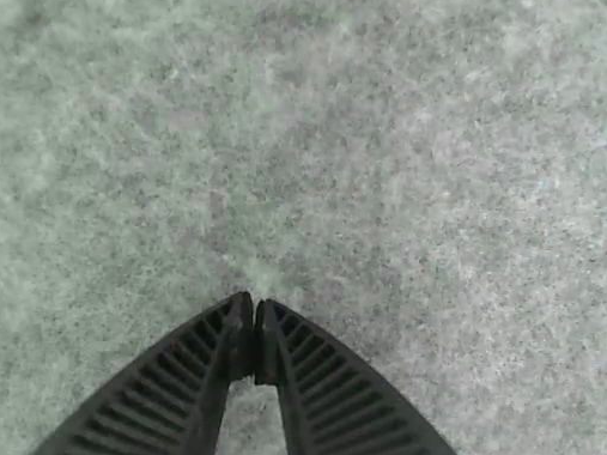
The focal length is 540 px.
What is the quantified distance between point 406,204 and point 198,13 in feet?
0.232

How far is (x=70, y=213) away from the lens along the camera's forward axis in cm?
12.7

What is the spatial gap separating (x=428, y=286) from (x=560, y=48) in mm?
75

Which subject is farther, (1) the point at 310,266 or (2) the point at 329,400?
(1) the point at 310,266

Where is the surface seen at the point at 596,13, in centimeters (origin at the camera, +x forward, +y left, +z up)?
(15.1, -8.1, 5.9)

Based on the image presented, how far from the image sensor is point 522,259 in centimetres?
14.4

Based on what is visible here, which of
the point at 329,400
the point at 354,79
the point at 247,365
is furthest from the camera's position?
the point at 354,79

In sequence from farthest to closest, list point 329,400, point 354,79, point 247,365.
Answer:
point 354,79, point 247,365, point 329,400

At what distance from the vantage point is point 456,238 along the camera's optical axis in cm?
14.1

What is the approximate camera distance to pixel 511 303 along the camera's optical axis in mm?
143

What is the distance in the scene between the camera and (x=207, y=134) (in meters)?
0.132

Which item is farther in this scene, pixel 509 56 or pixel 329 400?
pixel 509 56

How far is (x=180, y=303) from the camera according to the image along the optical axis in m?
0.130

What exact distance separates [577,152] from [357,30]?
0.224 feet

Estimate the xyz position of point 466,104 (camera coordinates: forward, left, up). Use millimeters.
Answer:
(144, -43, 33)

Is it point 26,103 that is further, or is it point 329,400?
point 26,103

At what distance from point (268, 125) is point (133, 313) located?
56 mm

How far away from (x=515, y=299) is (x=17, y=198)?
0.126 meters

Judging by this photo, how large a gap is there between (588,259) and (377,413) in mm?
89

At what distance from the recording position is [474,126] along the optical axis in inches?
5.67

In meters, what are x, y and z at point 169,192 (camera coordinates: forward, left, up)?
(0.130, 0.033, 0.009)

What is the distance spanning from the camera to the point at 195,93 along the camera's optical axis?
133 millimetres

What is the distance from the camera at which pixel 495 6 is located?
0.147 metres
